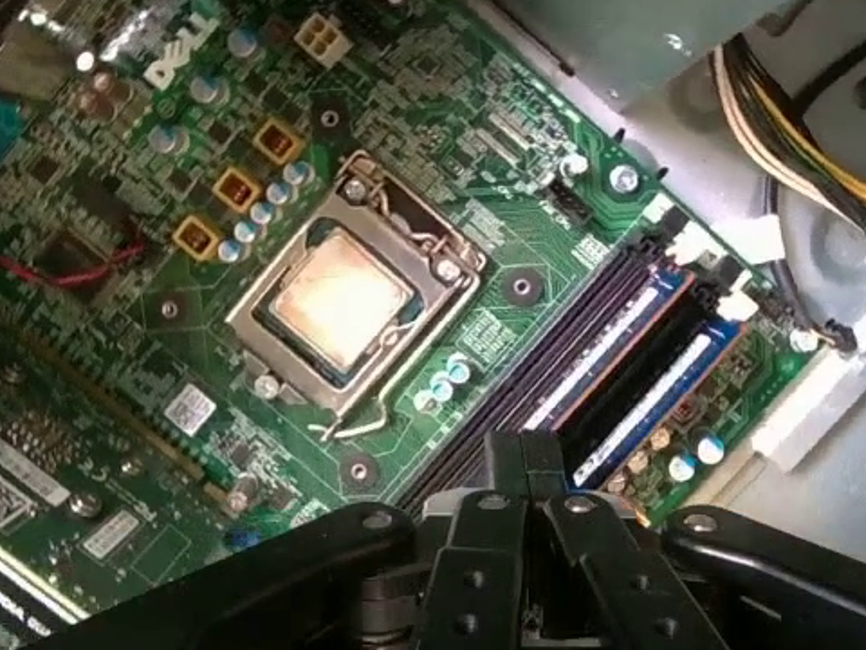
<question>Considering the gripper fingers open to 0.035 m, is the CPU socket too wide to fit between them? Write 1 for yes and 0 for no.</question>
<answer>1</answer>
<question>Give the horizontal direction the green motherboard at [293, 204] has to move in to be centred in the image.</question>
<answer>right</answer>
<question>What 3D move in camera directions (left/right, up/down, forward/back) takes the CPU socket at [377, 273] to the position of the green motherboard at [293, 204]?</question>
<answer>left 0.025 m, then up 0.020 m, then forward 0.000 m</answer>
